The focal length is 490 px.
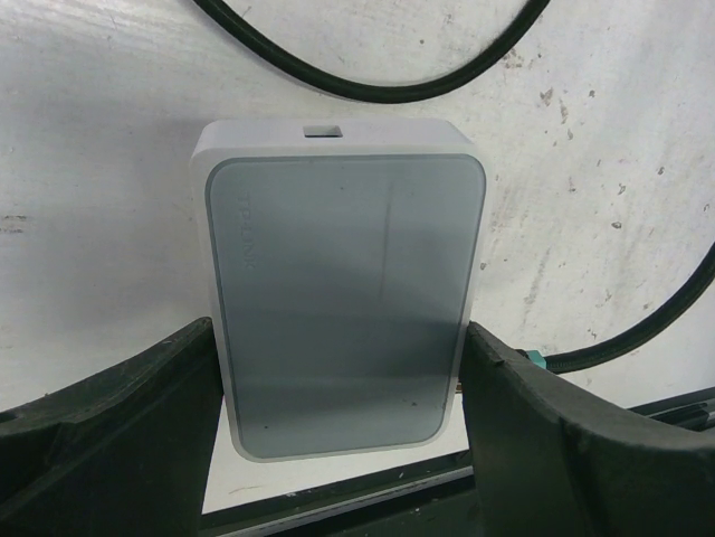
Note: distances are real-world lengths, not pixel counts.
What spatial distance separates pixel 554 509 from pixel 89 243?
15.3 centimetres

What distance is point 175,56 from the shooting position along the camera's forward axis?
151 mm

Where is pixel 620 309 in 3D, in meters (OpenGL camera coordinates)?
(0.188, -0.029, -0.342)

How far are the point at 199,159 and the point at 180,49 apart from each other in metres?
0.070

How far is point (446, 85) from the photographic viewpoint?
0.200m

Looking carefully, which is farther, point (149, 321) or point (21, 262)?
point (149, 321)

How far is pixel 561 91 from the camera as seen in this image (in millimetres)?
236

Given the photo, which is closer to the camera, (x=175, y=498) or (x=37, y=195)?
(x=175, y=498)

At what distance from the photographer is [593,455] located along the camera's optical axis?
0.195ft

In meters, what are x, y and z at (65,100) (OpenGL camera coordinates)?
(-0.086, 0.049, -0.141)

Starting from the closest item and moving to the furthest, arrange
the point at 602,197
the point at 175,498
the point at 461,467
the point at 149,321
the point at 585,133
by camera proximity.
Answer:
1. the point at 175,498
2. the point at 149,321
3. the point at 585,133
4. the point at 602,197
5. the point at 461,467

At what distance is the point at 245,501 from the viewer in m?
0.234

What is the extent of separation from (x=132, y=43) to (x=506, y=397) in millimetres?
143

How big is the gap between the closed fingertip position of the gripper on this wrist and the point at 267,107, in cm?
8.2

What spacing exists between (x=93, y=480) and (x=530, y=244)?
0.788 feet

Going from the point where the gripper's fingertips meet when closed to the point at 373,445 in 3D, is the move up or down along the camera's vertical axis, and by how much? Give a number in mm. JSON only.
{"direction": "down", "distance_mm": 38}

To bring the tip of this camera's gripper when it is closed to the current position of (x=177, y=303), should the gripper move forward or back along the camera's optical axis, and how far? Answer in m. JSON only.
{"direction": "forward", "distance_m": 0.031}

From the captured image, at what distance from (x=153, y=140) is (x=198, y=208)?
65 millimetres

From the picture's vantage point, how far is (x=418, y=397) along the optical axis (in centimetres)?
14.6

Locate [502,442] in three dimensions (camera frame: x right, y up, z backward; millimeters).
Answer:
(30, -36, -100)

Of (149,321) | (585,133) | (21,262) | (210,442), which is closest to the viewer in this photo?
(210,442)

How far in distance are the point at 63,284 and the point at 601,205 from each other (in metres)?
0.277

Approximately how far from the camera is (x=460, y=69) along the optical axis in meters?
0.202

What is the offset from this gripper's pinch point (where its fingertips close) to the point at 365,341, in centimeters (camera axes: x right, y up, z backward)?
(0.8, -0.1, 1.7)

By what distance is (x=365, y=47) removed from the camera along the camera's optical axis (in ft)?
0.590

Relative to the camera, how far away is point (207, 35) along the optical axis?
0.153m

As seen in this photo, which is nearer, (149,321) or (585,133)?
(149,321)
